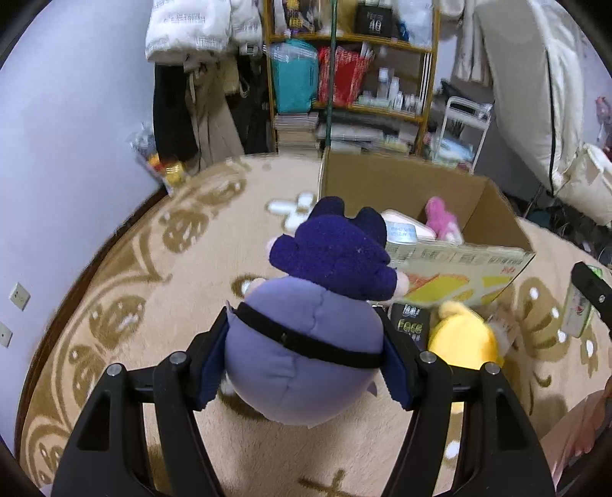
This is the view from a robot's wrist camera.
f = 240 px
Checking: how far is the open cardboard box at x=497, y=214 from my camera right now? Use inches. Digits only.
9.1
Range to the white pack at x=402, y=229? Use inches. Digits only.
7.4
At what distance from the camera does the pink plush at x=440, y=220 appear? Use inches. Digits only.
10.9
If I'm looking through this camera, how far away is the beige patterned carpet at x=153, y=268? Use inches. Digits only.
12.1
